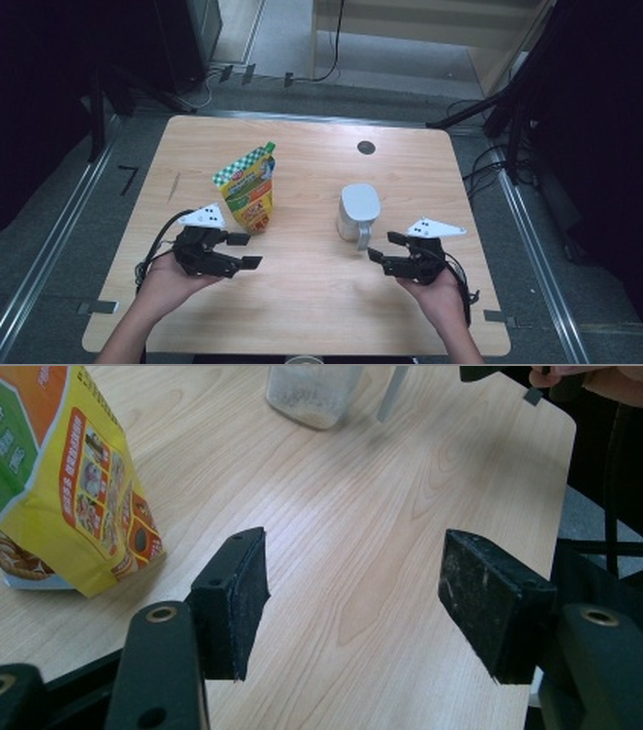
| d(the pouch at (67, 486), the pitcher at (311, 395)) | 20.9 centimeters |
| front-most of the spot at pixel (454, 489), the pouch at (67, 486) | the pouch at (67, 486) |
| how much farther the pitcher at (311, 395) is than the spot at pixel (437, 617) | 4.1 centimeters |
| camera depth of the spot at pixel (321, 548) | 23.5 centimeters |
